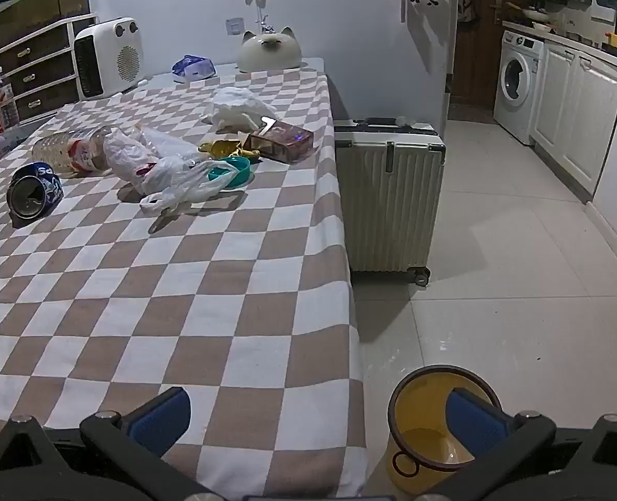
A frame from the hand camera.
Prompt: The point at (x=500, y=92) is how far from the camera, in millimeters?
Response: Approximately 2744 mm.

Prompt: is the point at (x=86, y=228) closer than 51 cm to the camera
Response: Yep.

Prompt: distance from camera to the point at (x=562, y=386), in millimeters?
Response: Approximately 991 mm.

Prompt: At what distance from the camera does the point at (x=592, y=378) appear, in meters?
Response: Approximately 0.993 m.

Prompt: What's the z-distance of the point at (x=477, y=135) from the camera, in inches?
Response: Approximately 104.7 in.

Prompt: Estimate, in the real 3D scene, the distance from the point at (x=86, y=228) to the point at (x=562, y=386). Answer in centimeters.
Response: Approximately 130.1 cm.

